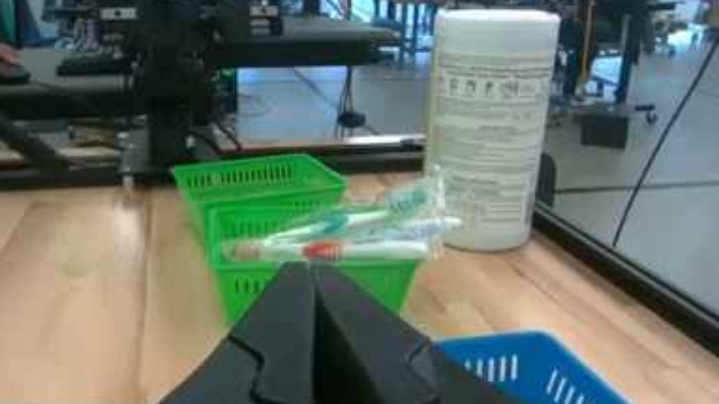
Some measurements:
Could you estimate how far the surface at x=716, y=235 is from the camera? ~289.5 cm
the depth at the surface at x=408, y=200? ~45.2 cm
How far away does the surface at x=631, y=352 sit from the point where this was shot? ~45.3 cm
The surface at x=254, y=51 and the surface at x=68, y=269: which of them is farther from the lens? the surface at x=254, y=51
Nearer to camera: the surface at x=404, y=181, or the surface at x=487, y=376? the surface at x=487, y=376
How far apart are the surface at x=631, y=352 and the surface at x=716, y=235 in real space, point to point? ~277.9 cm
